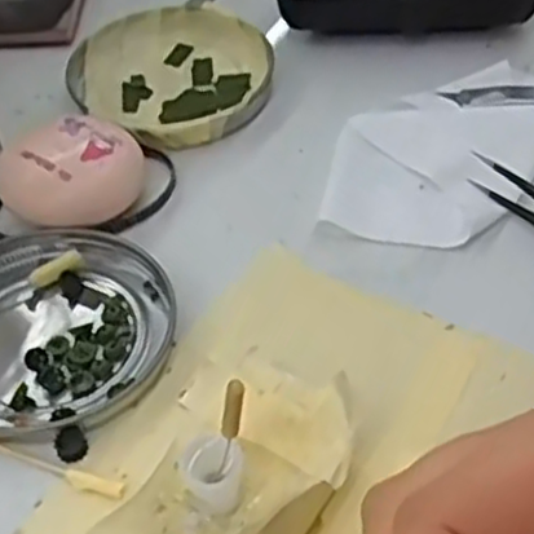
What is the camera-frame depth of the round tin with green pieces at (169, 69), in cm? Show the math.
Opposite edges: (64, 77), (272, 77)
Actual size parallel to the image plane ≈ 8.3 cm
Size in pixels = 272 - 64 = 208 px
Focal length ≈ 910 px
Distance from the camera = focal length * actual size / size in pixels = 910 * 8.3 / 208 = 36.3 cm
